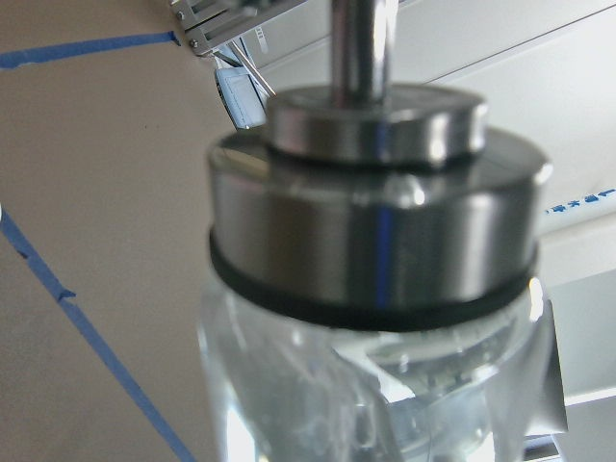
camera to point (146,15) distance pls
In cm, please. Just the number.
46.4

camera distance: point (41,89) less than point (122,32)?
Yes.

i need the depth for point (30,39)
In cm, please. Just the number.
29.5

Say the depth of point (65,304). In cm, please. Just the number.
25.4

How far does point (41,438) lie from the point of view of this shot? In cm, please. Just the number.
21.5

